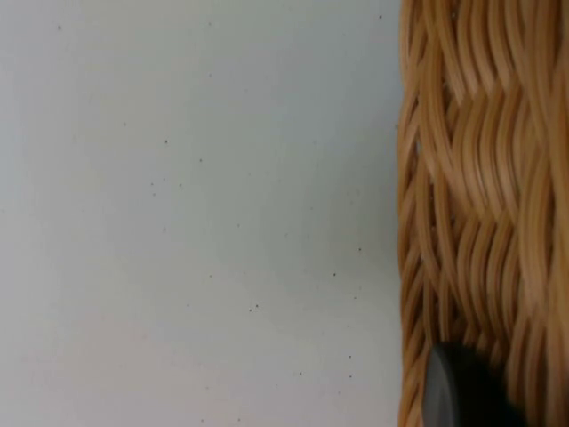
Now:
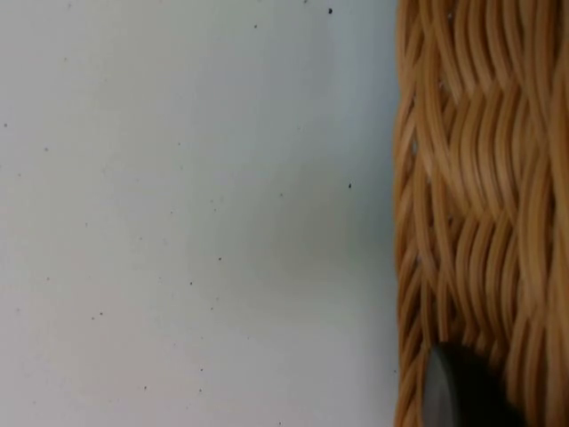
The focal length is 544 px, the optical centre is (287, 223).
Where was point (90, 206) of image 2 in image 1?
[241, 208]
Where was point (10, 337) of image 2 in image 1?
[183, 331]
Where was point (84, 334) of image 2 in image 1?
[244, 326]
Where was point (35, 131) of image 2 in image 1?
[190, 144]
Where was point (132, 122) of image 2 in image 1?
[272, 126]
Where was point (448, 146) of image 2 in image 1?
moved
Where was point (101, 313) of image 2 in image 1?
[257, 306]
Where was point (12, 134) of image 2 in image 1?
[172, 149]
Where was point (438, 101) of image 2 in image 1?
moved
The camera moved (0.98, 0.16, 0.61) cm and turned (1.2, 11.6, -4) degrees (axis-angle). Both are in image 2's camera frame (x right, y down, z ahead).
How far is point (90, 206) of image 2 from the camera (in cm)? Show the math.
Same point in image 1: (241, 208)
Lens distortion: small
With the camera's turn undone = (241, 208) rotated by (-1.2, -11.6, 4) degrees = (128, 212)
Disparity in x = 128 - 90 = 38 px
Pixels from centre = 128 - 287 = -159 px
Depth = (focal length · move right - pixels from centre · move ahead) / disparity = (544 · 0.98 - (-159) · 0.61) / 38 = (533.12 - (-96.99)) / 38 = 630.11 / 38 = 16.6 cm
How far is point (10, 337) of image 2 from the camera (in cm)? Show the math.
Same point in image 1: (183, 331)
Lens distortion: small
With the camera's turn undone = (183, 331) rotated by (-1.2, -11.6, 4) degrees = (53, 338)
Disparity in x = 53 - 10 = 43 px
Pixels from centre = 53 - 287 = -234 px
Depth = (focal length · move right - pixels from centre · move ahead) / disparity = (544 · 0.98 - (-234) · 0.61) / 43 = (533.12 - (-142.74)) / 43 = 675.86 / 43 = 15.7 cm
